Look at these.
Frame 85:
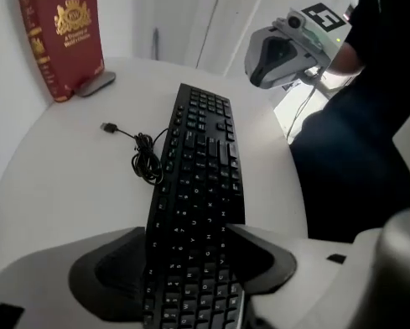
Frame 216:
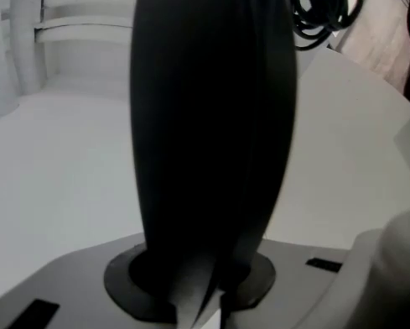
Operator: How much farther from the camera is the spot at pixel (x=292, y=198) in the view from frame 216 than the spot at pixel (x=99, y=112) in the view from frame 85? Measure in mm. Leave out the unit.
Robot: 212
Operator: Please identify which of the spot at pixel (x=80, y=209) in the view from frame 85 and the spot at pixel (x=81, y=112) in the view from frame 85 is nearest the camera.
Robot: spot at pixel (x=80, y=209) in the view from frame 85
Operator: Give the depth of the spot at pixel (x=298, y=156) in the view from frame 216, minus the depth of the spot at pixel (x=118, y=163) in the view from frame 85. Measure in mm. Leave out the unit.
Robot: 231
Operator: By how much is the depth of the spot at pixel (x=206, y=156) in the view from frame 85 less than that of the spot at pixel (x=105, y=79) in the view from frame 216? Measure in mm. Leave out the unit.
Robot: 354
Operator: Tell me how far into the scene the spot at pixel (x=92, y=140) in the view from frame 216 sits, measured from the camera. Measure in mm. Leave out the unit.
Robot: 319
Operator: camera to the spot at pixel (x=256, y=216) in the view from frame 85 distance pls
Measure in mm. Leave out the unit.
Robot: 195
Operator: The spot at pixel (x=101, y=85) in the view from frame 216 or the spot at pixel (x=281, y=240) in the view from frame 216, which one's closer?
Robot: spot at pixel (x=281, y=240) in the view from frame 216
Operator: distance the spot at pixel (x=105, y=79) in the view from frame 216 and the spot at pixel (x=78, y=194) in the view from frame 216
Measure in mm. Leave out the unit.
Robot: 745
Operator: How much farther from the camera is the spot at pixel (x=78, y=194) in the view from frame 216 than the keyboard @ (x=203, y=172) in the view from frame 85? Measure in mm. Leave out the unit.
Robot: 53
